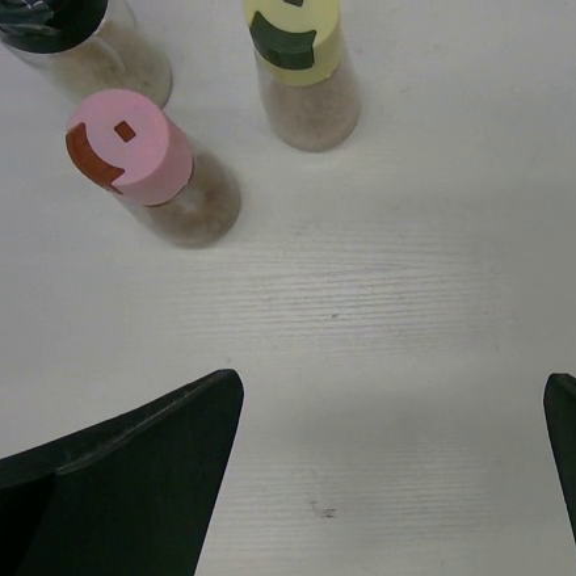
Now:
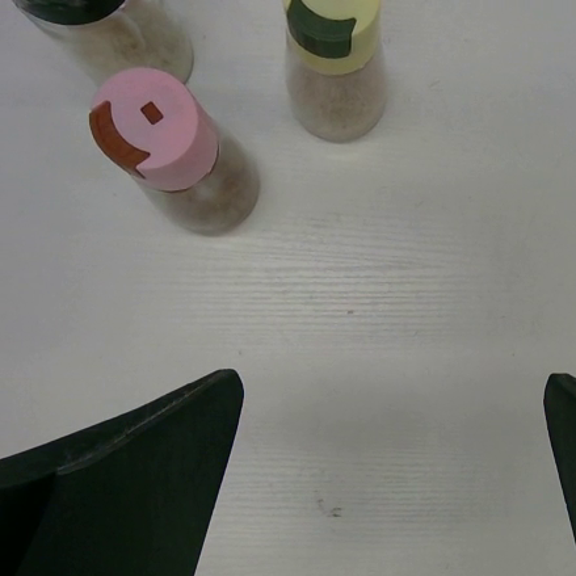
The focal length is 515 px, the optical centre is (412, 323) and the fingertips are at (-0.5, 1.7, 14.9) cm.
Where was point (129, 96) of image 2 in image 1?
[102, 117]
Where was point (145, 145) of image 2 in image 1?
[119, 162]
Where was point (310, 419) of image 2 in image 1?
[300, 422]
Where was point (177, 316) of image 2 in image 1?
[167, 328]
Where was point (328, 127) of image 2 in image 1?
[304, 138]
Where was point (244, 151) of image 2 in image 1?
[222, 164]
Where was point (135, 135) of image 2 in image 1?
[110, 153]
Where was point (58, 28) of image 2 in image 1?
[37, 57]
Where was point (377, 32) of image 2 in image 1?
[340, 42]
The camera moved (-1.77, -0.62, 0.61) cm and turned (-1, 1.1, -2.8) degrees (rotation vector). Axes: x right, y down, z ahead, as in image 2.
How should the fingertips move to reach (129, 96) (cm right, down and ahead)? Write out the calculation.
Match in image 1: (102, 117)
Lens distortion: small
Without the rotation = (102, 117) rotated by (1, -1.1, 2.8) degrees = (97, 89)
Parallax in x = 97 - 129 = -32 px
Pixels from centre = 97 - 412 = -315 px
Depth = (focal length × move right - pixels from centre × move ahead) / parallax = (515 × (-1.77) - (-315) × 0.61) / (-32) = (-911.55 - (-192.15)) / (-32) = -719.4 / (-32) = 22.5 cm
Right of the camera ≈ -12.6 cm
Down from the camera ≈ -10.1 cm
From the fingertips = (right, down, depth) - fingertips = (-12.6, -10.1, 22.5) - (-0.5, 1.7, 14.9) = (-12.1, -11.8, 7.6) cm
Between the fingers? no
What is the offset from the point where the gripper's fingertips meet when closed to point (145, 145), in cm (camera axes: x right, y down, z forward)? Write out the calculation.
Match in image 1: (119, 162)
Lens distortion: small
Without the rotation = (119, 162) rotated by (1, -1.1, 2.8) degrees = (113, 136)
Parallax in x = 113 - 145 = -32 px
Pixels from centre = 113 - 412 = -299 px
Depth = (focal length × move right - pixels from centre × move ahead) / parallax = (515 × (-1.77) - (-299) × 0.61) / (-32) = (-911.55 - (-182.39)) / (-32) = -729.16 / (-32) = 22.8 cm
Right of the camera ≈ -12.0 cm
Down from the camera ≈ -8.0 cm
From the fingertips = (right, down, depth) - fingertips = (-12.0, -8.0, 22.8) - (-0.5, 1.7, 14.9) = (-11.5, -9.7, 7.9) cm
Between the fingers? no
